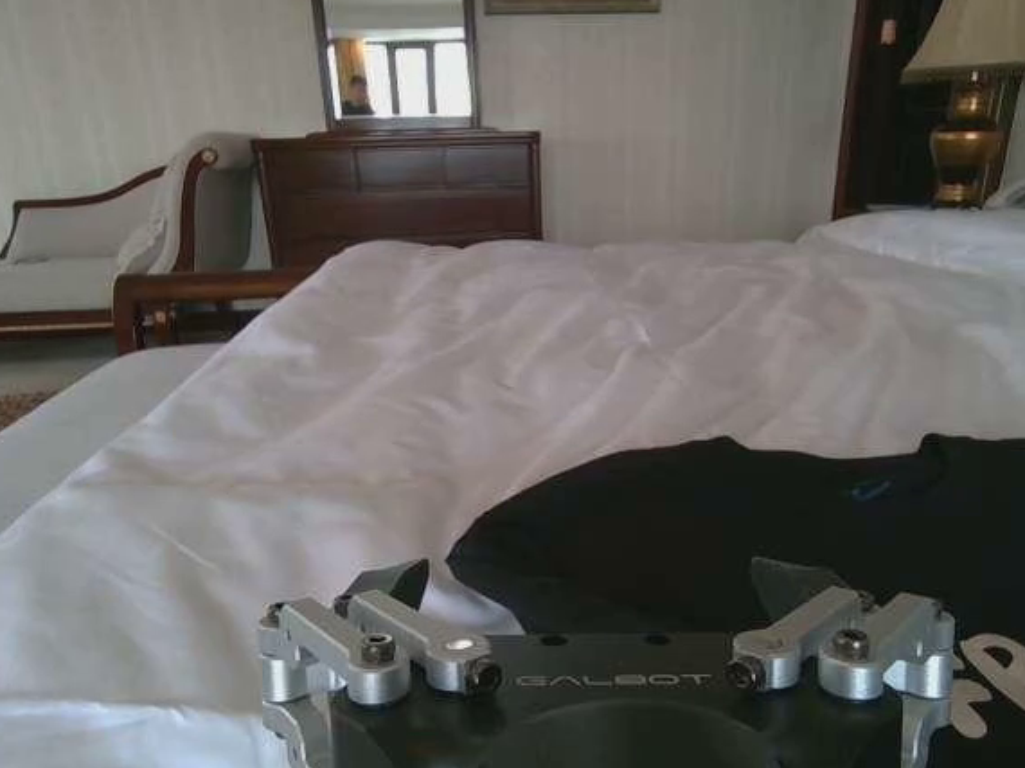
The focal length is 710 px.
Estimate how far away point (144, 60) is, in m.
3.00
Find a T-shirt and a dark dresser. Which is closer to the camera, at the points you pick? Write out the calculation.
T-shirt: at (644, 540), depth ≈ 39.5 cm
Dark dresser: at (340, 189), depth ≈ 285.4 cm
Compare the depths: 39.5 < 285.4
Answer: T-shirt
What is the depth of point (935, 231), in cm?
133.8
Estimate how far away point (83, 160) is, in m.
3.09
